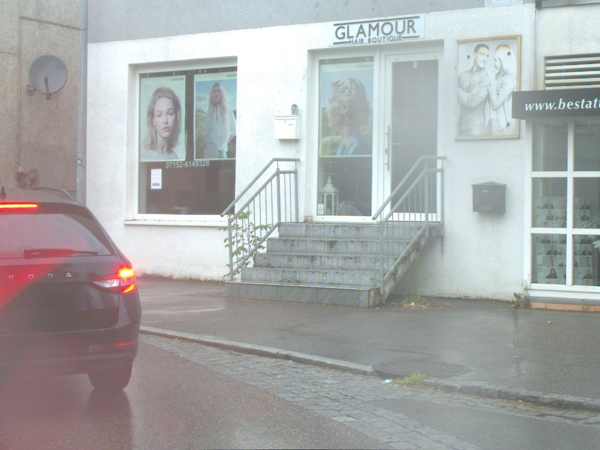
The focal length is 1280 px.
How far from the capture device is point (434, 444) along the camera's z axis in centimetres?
778

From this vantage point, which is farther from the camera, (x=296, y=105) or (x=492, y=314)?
(x=296, y=105)

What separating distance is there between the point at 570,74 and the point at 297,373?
7162 mm

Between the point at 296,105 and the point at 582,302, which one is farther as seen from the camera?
the point at 296,105

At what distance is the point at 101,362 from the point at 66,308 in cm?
41

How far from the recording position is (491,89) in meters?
16.1

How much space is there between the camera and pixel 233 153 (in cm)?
1884

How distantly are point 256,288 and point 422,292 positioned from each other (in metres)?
2.20

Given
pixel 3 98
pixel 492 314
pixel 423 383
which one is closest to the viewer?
pixel 423 383

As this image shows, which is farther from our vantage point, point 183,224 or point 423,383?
point 183,224

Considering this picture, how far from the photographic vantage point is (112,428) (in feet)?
27.1

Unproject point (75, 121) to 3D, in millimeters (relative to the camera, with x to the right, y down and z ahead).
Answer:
(-4119, -1888, 23545)

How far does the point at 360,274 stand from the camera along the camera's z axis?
15526 mm

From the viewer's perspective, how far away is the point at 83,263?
8283mm

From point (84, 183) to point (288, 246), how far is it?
796cm

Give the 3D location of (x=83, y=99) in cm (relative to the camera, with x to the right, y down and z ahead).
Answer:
(-399, -229, 2366)

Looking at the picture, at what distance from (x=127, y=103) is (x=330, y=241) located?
16.1 feet

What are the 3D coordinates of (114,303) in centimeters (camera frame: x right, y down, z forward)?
(-121, 51, 835)

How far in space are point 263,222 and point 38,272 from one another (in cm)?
1006

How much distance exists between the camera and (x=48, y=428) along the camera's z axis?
322 inches

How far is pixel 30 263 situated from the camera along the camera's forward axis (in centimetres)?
816

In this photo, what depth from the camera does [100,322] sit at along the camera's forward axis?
8333 mm

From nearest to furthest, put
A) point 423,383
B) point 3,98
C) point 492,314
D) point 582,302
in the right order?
point 423,383, point 582,302, point 492,314, point 3,98
